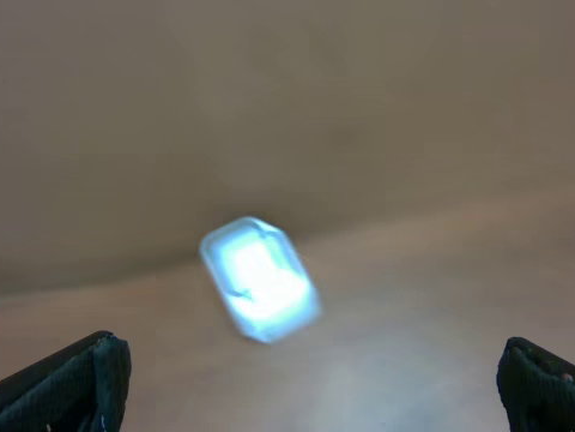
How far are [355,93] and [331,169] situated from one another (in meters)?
0.116

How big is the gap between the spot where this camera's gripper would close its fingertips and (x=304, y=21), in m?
0.331

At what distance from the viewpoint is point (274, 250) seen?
49.4 centimetres

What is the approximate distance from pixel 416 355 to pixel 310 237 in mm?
225

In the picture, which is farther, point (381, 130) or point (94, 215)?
point (94, 215)

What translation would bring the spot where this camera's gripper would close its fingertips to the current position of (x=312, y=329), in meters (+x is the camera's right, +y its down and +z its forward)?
(0.028, 0.114, 0.414)

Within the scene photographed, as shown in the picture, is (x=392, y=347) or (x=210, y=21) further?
(x=392, y=347)

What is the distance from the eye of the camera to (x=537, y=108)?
19.11 inches

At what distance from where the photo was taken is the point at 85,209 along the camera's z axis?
0.493 m

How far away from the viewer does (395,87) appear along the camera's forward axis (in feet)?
1.393

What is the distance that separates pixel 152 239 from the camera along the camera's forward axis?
56.3 centimetres

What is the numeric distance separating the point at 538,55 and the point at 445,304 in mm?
318

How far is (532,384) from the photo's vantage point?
7.9 centimetres

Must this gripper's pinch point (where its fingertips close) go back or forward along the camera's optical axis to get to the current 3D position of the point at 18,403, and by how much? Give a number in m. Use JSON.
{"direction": "back", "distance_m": 0.029}

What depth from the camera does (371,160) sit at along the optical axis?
0.509 m

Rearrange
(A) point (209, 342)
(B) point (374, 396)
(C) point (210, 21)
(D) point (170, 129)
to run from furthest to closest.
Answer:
(A) point (209, 342), (B) point (374, 396), (D) point (170, 129), (C) point (210, 21)

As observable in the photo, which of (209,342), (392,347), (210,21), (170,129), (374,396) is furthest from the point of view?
(209,342)

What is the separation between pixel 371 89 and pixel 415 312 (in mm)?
287

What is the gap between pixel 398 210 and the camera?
0.601m

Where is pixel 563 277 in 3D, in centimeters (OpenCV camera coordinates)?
(37.2, 8.3, 50.0)

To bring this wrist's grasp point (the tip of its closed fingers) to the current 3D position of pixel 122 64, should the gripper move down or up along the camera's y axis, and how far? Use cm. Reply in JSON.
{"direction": "up", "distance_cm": 17.0}

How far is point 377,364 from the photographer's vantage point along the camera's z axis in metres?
0.470

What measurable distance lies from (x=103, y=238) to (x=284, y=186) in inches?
10.08

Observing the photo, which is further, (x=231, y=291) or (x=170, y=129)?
(x=231, y=291)

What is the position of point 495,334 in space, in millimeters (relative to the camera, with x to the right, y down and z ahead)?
(261, 148, 471)

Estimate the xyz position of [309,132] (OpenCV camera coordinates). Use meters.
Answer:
(0.026, -0.097, 0.456)

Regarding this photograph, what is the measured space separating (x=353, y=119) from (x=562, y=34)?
0.800 ft
